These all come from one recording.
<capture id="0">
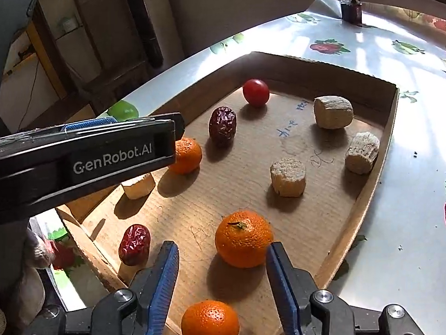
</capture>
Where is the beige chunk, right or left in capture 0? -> right
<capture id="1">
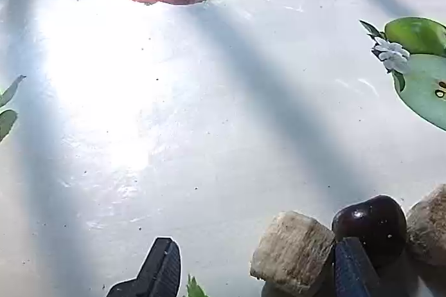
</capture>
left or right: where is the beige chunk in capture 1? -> right
